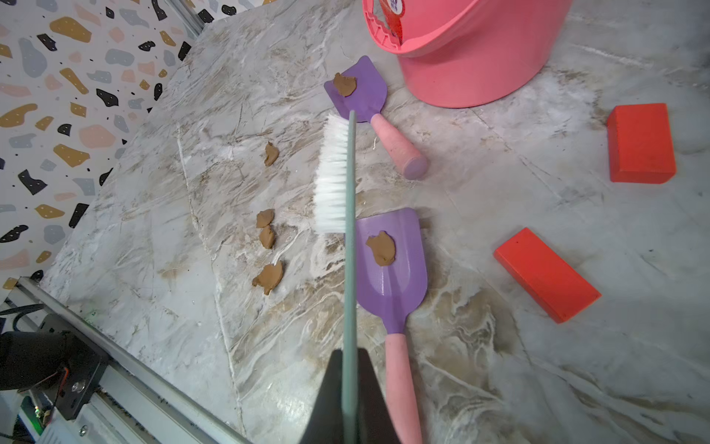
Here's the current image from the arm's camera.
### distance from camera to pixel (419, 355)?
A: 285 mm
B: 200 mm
B: 200 mm

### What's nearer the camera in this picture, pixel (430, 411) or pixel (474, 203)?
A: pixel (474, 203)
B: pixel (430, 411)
B: pixel (430, 411)

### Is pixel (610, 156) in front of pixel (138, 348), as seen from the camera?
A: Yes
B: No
A: Yes

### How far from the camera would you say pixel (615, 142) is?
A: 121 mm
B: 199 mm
B: 199 mm

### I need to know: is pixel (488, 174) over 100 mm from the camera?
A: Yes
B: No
A: Yes

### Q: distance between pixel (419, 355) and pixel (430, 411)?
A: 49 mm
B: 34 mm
B: 34 mm

